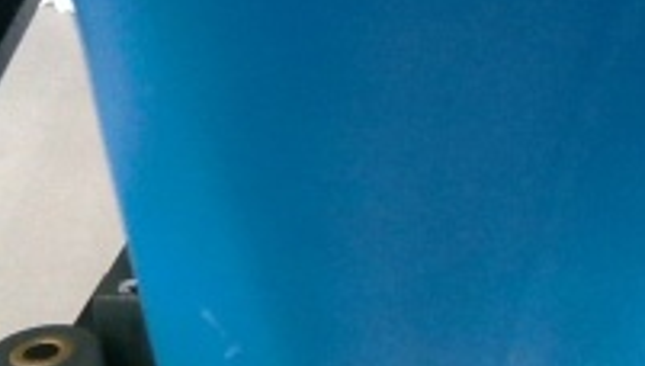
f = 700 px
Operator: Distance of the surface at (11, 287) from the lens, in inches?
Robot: 42.2 in
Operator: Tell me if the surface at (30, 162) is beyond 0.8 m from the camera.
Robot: Yes
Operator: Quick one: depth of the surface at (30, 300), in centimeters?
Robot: 105.3 cm
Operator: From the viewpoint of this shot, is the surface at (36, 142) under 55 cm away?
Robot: No
